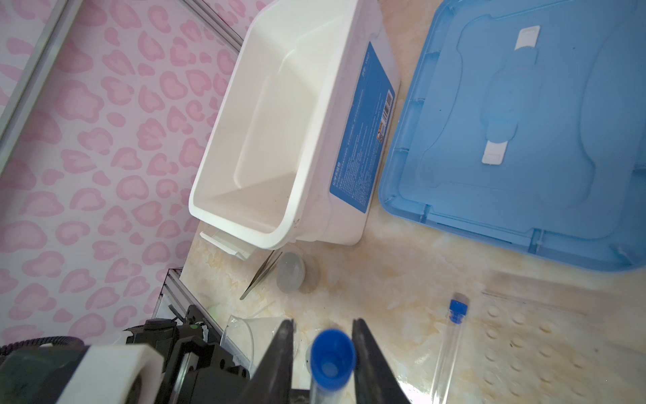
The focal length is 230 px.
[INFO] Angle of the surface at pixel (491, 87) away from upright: 89°
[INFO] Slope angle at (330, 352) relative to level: 41°
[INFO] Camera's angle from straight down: 42°
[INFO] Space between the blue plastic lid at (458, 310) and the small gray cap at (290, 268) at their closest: 21.5cm
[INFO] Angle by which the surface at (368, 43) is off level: 83°
